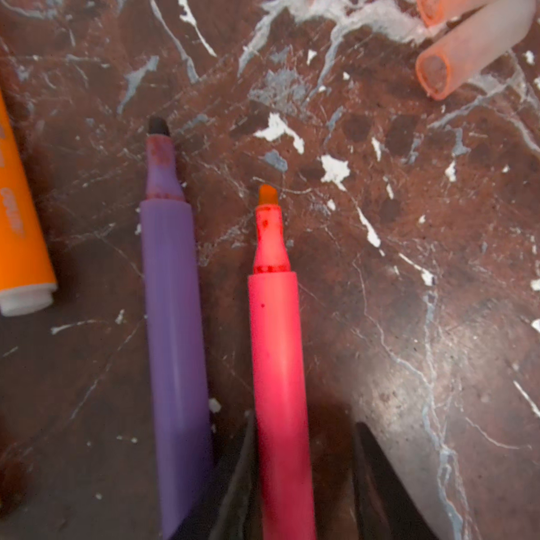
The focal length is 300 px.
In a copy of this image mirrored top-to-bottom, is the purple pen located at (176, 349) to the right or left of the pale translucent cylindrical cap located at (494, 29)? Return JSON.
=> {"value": "left"}
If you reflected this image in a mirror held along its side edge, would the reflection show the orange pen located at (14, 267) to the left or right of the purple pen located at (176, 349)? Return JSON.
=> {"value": "right"}
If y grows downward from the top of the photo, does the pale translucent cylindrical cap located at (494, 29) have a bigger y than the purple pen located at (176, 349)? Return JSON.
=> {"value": "no"}
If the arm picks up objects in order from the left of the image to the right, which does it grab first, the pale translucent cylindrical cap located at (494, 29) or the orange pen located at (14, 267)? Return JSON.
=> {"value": "the orange pen"}
